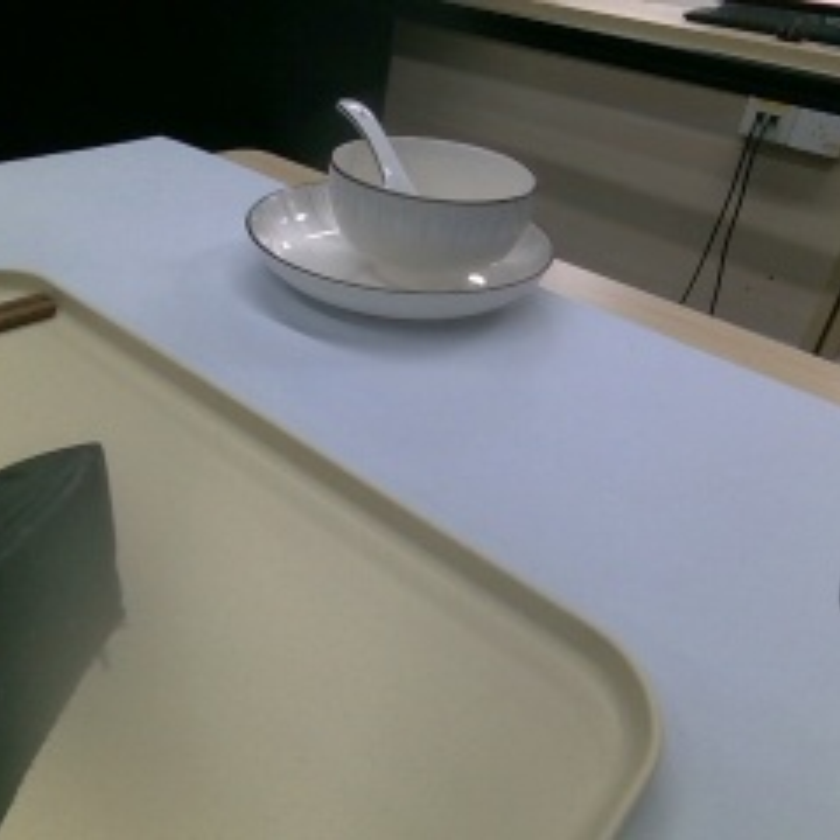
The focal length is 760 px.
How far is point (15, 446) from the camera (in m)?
0.286
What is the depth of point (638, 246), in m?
1.701
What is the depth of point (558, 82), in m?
1.676
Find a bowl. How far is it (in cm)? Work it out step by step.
Position in the image: (435, 232)
Opposite edges: (330, 204), (530, 204)
Span in the image = 530 − 330 = 200 px
True span ≈ 10.3 cm
Depth = focal length × true span ÷ span in the image = 760 × 10.3 ÷ 200 = 39.1 cm
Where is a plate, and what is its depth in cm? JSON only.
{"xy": [313, 239], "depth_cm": 46.7}
